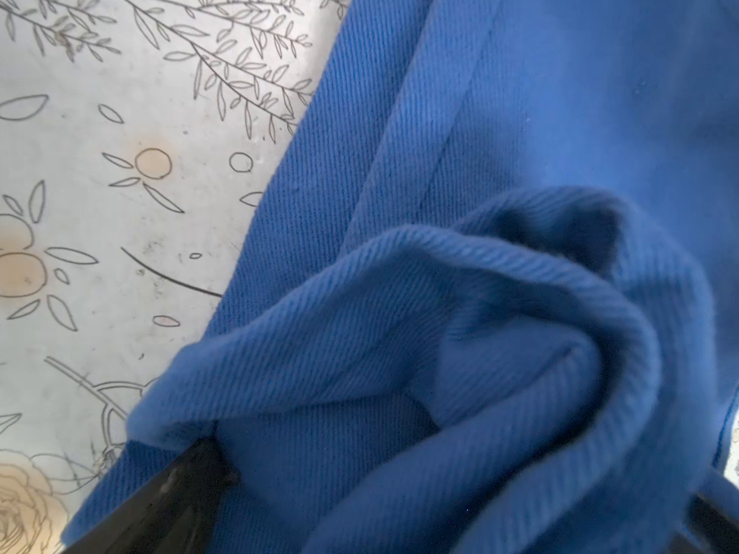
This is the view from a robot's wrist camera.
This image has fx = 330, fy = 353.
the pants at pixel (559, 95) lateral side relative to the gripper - Right.
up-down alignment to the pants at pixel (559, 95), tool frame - Up: 8.5cm.
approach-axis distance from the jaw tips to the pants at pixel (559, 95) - 5.5cm.
